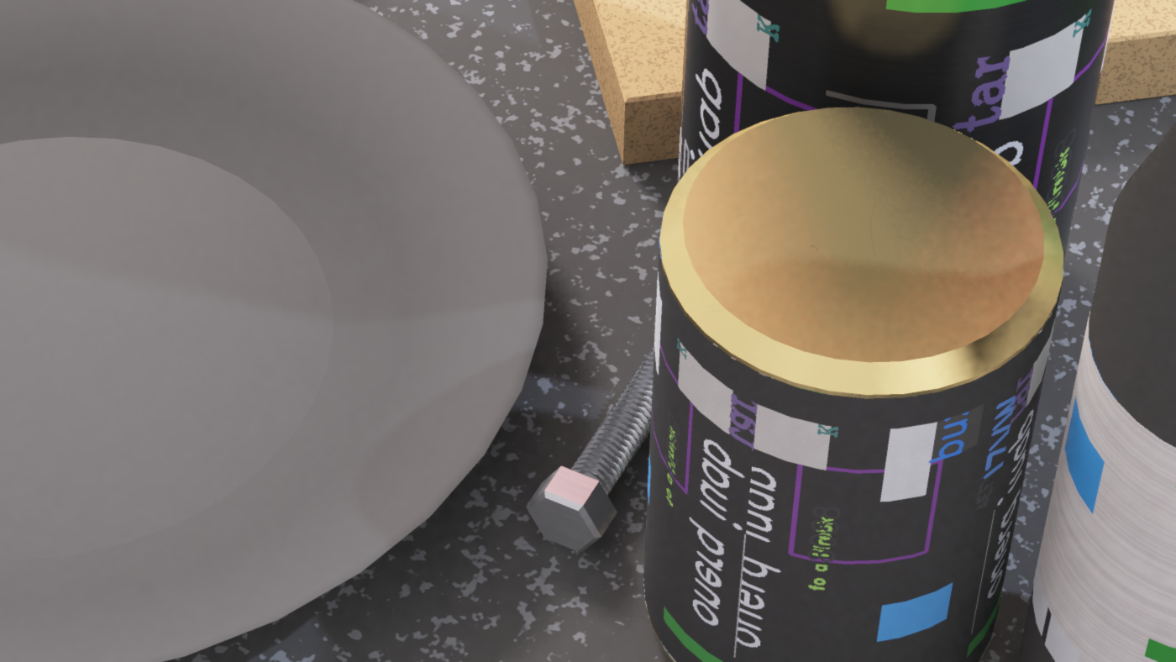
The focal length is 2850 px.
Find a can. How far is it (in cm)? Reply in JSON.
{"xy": [843, 391], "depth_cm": 49.9}
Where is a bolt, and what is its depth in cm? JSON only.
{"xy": [587, 486], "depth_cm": 60.1}
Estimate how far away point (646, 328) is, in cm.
65.4
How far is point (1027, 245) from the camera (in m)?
0.52
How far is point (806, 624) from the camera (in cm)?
54.8
